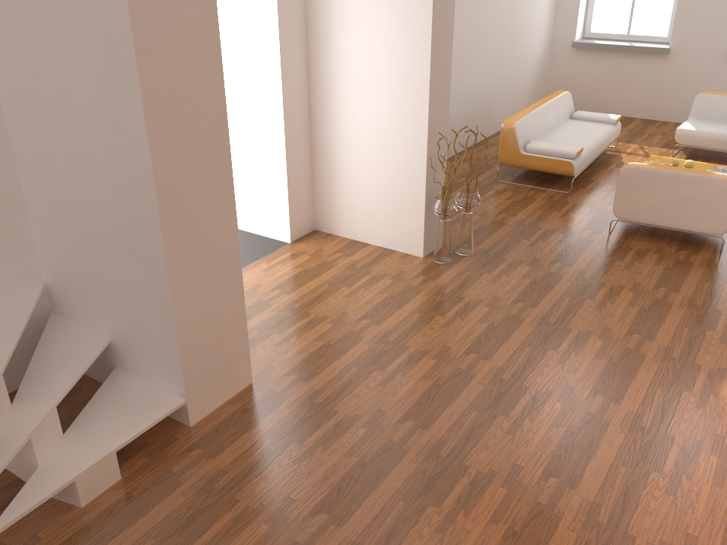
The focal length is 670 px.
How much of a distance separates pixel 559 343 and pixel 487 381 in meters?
0.67

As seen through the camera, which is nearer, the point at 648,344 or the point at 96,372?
the point at 96,372

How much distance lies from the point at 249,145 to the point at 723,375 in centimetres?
393

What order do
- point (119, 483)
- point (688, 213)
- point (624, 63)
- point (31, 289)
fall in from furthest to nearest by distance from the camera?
point (624, 63) > point (688, 213) > point (31, 289) > point (119, 483)

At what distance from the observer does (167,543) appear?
2.93 meters

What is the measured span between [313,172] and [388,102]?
1023 millimetres

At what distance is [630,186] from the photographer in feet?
18.8

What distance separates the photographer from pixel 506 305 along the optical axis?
15.9ft

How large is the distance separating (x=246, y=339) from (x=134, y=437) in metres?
0.84

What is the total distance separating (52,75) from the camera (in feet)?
10.3

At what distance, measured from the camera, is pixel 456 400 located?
12.6 ft

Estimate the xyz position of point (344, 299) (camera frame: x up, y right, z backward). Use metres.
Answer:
(-0.20, -0.14, -4.95)

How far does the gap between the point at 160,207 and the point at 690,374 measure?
3197 millimetres

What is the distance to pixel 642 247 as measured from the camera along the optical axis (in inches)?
226

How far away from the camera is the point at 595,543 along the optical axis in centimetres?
294

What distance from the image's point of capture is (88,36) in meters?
2.91

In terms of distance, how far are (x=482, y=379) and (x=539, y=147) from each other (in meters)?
3.71

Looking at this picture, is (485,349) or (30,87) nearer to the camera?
(30,87)

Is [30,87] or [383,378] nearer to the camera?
[30,87]

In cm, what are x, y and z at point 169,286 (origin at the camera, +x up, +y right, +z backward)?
(-7, -94, -327)

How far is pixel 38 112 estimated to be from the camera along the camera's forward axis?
3.33m

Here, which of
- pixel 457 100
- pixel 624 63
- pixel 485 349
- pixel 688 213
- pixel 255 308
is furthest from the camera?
pixel 624 63

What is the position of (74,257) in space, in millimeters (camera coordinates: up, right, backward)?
(83, -1577, -3656)
